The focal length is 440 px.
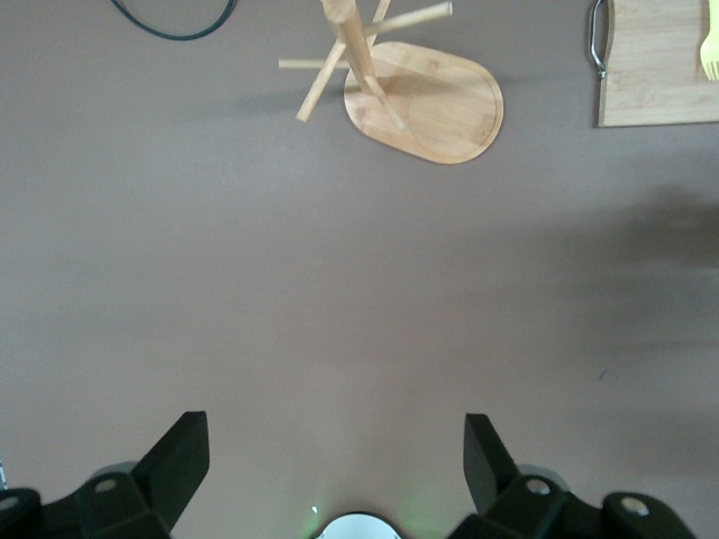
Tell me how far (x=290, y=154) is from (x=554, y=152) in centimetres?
37.0

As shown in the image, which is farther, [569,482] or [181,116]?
[569,482]

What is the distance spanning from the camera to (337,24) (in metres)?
0.325

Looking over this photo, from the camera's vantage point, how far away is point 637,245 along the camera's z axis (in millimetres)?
612

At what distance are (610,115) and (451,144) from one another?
20.8 centimetres

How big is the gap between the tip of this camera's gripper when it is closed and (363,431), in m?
0.579

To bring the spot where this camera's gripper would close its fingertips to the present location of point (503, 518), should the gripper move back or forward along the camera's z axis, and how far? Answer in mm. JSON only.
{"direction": "back", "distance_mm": 74}

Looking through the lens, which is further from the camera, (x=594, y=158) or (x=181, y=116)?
(x=181, y=116)

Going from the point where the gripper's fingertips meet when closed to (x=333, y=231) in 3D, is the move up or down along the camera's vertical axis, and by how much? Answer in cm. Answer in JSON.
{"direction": "up", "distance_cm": 12.5}

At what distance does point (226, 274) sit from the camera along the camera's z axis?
67.5 centimetres

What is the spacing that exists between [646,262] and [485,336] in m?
0.249

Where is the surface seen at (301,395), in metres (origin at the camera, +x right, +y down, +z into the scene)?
(-0.100, 0.197, 0.706)

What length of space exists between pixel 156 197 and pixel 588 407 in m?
0.736

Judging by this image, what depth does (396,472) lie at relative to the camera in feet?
2.363

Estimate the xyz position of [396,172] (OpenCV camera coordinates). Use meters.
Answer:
(0.047, -0.145, 0.621)

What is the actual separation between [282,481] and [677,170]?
769 mm

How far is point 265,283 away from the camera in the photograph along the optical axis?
0.672 m

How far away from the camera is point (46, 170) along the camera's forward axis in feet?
2.187

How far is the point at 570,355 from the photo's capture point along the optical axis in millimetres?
653

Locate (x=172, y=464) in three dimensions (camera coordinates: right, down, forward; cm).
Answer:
(-5.4, 5.4, 12.2)

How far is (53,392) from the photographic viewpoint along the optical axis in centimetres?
74.6

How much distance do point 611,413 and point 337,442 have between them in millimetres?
433

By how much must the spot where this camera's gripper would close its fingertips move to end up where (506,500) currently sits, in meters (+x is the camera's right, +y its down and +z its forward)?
(0.044, -0.009, -0.063)

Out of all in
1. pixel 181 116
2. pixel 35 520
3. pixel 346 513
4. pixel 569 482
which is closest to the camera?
pixel 35 520

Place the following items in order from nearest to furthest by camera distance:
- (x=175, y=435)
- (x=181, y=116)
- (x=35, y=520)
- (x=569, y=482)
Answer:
(x=35, y=520)
(x=175, y=435)
(x=181, y=116)
(x=569, y=482)

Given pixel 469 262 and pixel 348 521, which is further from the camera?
pixel 348 521

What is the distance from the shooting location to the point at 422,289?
652 millimetres
